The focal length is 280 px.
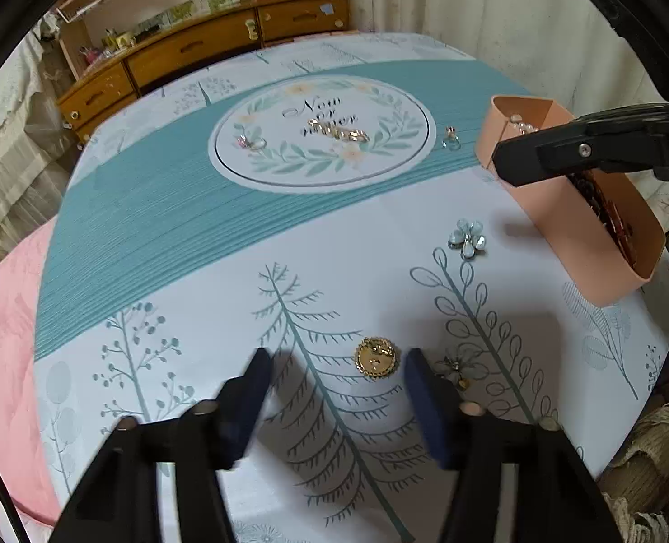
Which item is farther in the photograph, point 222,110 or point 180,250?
point 222,110

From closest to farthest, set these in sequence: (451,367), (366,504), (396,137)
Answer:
(366,504) < (451,367) < (396,137)

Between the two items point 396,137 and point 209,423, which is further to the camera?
point 396,137

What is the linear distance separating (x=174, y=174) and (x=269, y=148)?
0.086m

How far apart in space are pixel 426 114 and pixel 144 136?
0.314 metres

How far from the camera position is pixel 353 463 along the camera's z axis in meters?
0.102

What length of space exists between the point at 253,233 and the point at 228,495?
0.485 feet

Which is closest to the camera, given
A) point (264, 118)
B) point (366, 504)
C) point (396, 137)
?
point (366, 504)

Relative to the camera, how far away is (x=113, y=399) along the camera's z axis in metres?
0.115

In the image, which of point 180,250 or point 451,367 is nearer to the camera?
point 451,367

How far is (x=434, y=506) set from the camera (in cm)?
8.8

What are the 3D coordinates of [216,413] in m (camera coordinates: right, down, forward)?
(-0.036, 0.043, 0.071)

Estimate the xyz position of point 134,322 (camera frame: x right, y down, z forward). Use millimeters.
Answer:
(-125, 30, 138)

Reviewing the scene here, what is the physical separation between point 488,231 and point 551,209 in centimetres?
5.1

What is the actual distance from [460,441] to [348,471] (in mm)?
64

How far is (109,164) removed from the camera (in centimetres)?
23.0

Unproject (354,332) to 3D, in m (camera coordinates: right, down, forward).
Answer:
(0.010, 0.029, 0.132)

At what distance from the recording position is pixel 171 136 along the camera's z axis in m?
0.233

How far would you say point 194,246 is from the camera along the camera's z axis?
162mm

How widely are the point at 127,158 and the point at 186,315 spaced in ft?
0.757

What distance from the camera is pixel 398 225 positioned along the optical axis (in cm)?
16.0

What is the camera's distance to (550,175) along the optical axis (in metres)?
0.074

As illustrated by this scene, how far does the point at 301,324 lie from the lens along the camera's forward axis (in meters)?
0.135
